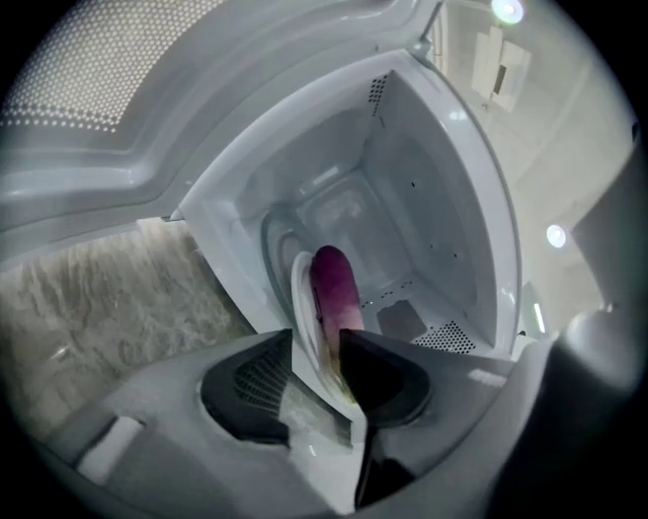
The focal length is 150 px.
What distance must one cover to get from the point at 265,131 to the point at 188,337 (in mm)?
149

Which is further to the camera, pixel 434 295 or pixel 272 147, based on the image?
pixel 434 295

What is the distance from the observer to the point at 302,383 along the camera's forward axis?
0.459ft

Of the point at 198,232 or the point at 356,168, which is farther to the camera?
the point at 356,168

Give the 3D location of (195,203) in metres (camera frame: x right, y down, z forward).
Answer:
(-0.101, -0.044, 0.097)

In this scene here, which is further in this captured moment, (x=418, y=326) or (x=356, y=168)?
(x=356, y=168)

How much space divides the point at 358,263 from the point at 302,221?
16.6cm

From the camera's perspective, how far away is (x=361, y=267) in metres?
0.362

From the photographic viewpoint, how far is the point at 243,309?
0.112 meters

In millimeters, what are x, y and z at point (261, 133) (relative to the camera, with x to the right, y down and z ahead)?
(-39, -81, 78)

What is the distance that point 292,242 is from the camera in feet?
0.729

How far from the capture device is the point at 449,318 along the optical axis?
183mm

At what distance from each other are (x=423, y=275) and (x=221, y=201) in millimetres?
369

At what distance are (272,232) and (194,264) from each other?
0.299ft

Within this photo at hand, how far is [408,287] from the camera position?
0.317 meters

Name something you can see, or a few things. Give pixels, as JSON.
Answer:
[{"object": "white plate", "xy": [303, 305]}, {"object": "purple eggplant", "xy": [333, 290]}]

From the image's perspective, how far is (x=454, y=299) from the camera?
19.3 cm

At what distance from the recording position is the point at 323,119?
0.090 m
